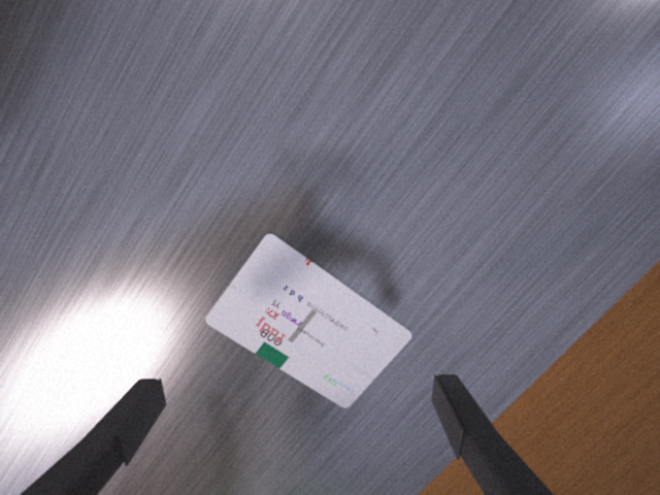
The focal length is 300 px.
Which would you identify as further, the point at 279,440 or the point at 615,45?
the point at 279,440

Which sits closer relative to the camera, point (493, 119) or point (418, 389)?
point (493, 119)

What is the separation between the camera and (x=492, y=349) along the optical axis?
15.0 cm

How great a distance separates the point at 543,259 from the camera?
0.457 feet

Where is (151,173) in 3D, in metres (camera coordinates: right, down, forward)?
(-0.074, -0.031, 0.123)

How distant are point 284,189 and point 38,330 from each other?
0.133 meters

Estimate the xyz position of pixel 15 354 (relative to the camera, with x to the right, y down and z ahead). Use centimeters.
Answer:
(-14.9, 5.1, 14.1)

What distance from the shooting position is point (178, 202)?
0.127m

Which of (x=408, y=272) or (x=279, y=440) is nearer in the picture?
(x=408, y=272)

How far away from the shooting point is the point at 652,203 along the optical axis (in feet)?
0.442

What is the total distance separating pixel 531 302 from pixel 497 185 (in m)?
0.061

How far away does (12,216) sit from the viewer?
12.5 cm

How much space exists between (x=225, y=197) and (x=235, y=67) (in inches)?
1.98

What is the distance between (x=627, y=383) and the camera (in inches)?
44.68

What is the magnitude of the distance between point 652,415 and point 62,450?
72.16 inches

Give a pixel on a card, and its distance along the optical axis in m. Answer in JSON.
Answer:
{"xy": [307, 323], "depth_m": 0.142}

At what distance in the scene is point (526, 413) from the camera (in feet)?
3.779

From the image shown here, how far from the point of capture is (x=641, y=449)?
4.002 feet
